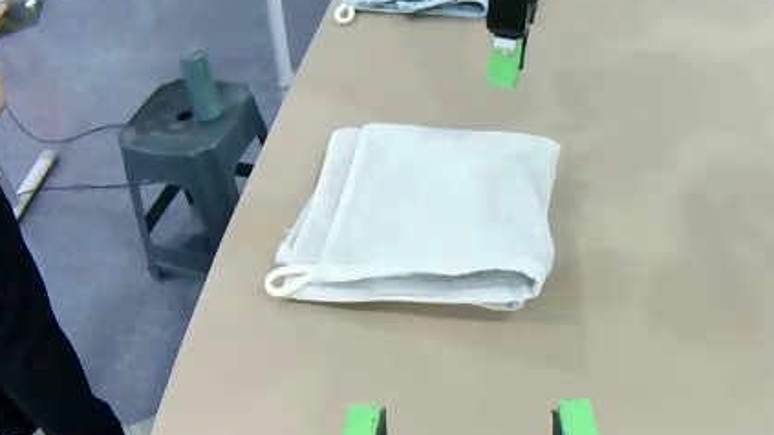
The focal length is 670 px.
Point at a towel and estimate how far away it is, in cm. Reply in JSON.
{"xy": [421, 214], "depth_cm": 52.0}
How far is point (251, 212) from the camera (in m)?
0.521
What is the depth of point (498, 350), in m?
0.442
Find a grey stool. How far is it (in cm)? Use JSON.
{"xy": [172, 150], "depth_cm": 127.4}
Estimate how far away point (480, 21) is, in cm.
72.8
